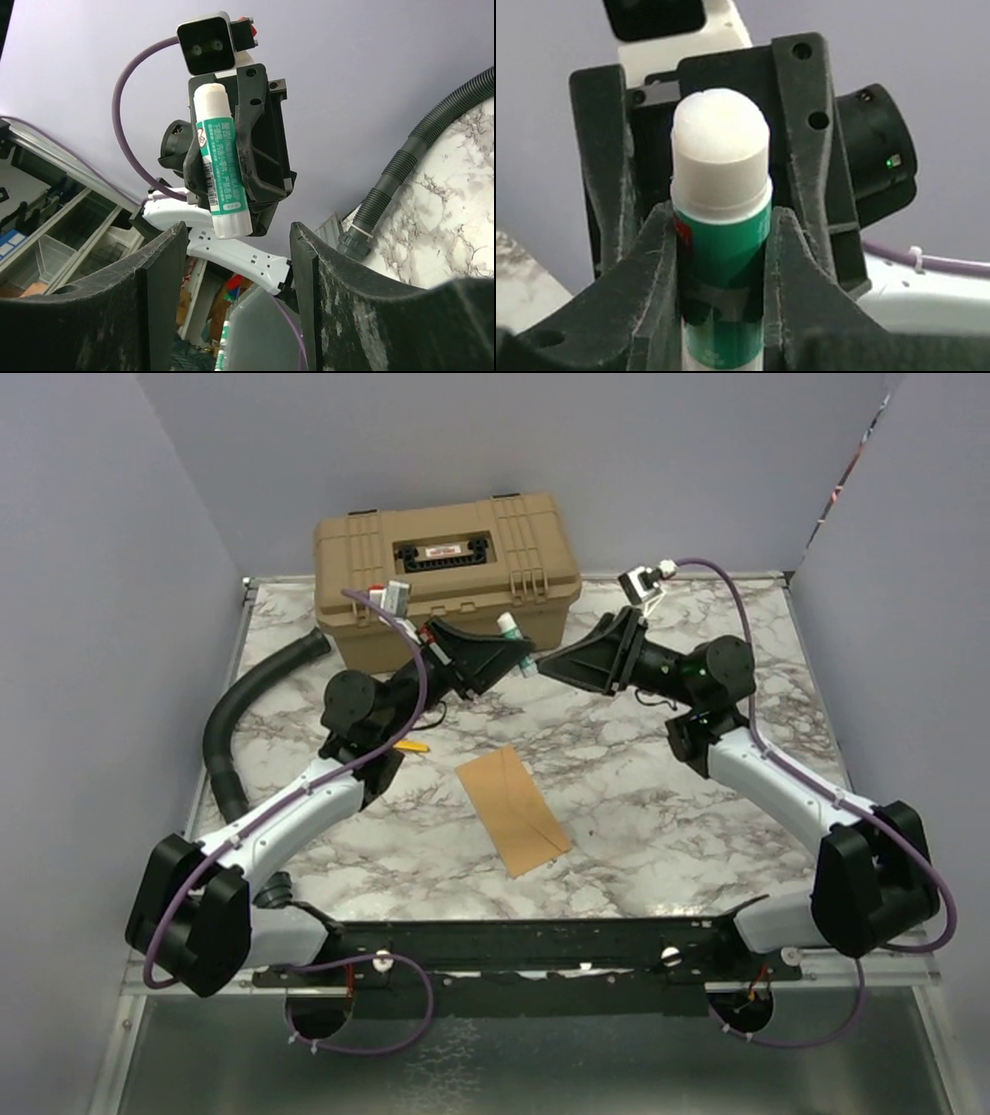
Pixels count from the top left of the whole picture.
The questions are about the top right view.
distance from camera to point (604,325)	8.3cm
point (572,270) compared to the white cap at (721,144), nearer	the white cap at (721,144)
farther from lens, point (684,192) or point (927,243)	point (927,243)
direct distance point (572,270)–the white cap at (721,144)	74.7cm
